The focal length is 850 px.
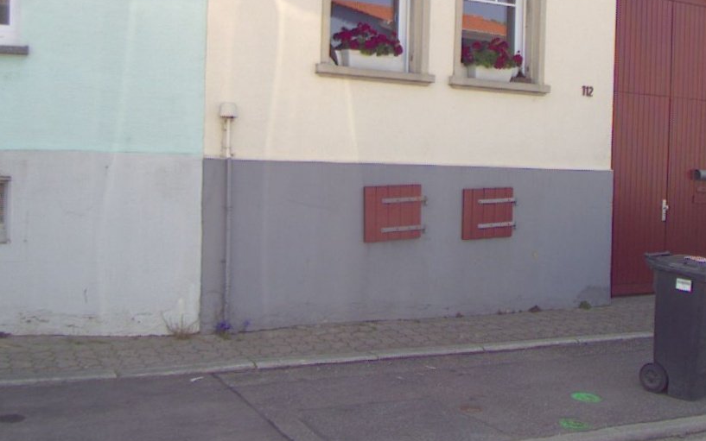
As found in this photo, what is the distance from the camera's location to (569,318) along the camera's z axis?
7.76m

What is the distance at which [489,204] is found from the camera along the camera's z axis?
8530 mm

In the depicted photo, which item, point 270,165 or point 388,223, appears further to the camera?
point 388,223

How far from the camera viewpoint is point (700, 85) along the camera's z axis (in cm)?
1067

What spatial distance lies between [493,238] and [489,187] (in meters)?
0.51

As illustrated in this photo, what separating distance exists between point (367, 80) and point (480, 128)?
1.42 metres

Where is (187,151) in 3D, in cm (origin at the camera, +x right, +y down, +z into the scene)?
(-136, -55, 692)

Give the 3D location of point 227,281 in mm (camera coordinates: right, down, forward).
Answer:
(-1056, 490, 7140)

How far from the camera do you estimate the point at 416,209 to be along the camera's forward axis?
26.6 ft

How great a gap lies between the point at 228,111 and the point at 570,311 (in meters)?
3.66

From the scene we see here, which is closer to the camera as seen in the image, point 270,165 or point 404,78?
point 270,165

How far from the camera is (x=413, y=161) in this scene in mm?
8057

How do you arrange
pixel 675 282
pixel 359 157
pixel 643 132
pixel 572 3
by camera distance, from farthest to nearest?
1. pixel 643 132
2. pixel 572 3
3. pixel 359 157
4. pixel 675 282

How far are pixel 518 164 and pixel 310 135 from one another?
242cm

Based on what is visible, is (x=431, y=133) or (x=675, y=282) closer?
(x=675, y=282)

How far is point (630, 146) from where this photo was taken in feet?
33.1

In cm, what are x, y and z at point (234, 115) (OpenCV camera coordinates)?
(-100, -85, 711)

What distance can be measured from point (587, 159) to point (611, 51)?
1389mm

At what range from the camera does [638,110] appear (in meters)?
10.1

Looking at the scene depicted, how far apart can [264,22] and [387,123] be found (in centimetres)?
151

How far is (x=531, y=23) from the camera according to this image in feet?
28.6

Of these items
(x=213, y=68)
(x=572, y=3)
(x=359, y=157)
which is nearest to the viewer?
(x=213, y=68)

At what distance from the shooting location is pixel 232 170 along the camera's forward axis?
711cm
